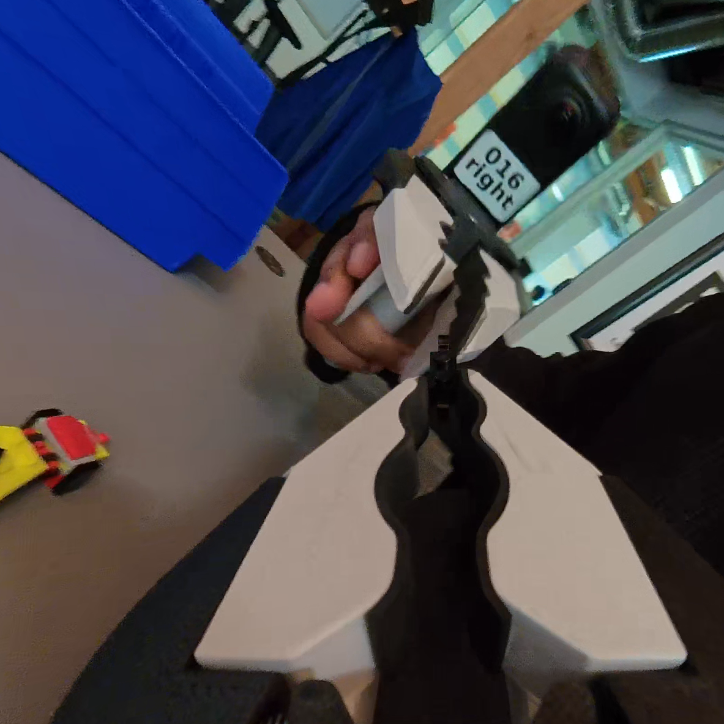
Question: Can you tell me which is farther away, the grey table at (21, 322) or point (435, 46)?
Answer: Point (435, 46) is farther.

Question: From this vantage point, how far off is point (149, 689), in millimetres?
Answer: Roughly 61 millimetres from the viewpoint.

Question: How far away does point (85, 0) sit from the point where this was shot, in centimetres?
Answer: 26 centimetres from the camera.

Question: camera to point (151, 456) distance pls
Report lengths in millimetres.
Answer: Around 233 millimetres.

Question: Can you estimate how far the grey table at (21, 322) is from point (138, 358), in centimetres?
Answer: ~5 centimetres

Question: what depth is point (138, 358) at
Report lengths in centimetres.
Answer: That's 27 centimetres.

